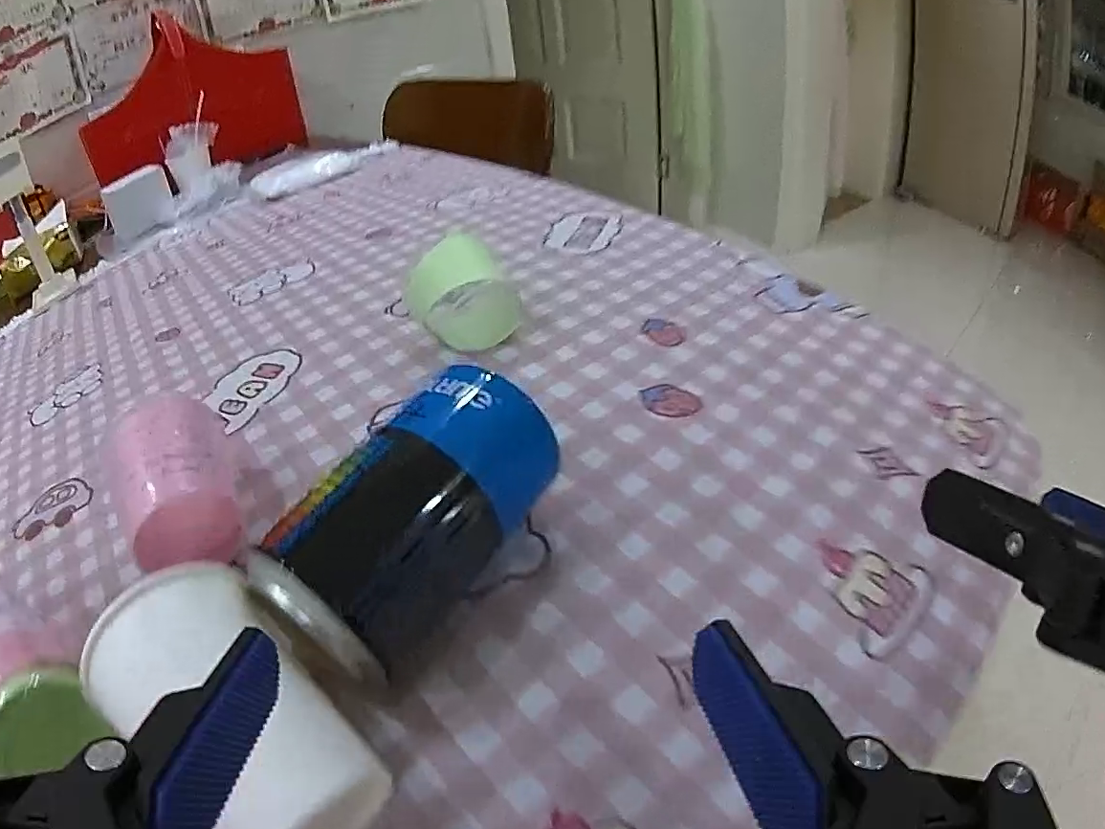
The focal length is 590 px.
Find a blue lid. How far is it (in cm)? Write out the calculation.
Location: (491, 436)
Edges: (429, 385), (543, 490)
Apparent size = √((543 − 429)² + (490 − 385)²) = 155 px
Actual size ≈ 5.7 cm
Depth = focal length × actual size / apparent size = 590 × 5.7 / 155 = 21.7 cm
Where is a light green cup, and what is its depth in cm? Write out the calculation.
Location: (469, 293)
Edges: (422, 255), (507, 340)
Apparent size = √((507 − 422)² + (340 − 255)²) = 120 px
Actual size ≈ 7.0 cm
Depth = focal length × actual size / apparent size = 590 × 7.0 / 120 = 34.4 cm
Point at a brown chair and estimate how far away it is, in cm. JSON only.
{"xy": [469, 121], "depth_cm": 80.5}
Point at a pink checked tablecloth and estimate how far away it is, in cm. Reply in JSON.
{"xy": [631, 523], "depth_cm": 24.1}
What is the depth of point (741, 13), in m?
1.447
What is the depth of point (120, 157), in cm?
79.1
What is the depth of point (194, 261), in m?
0.558
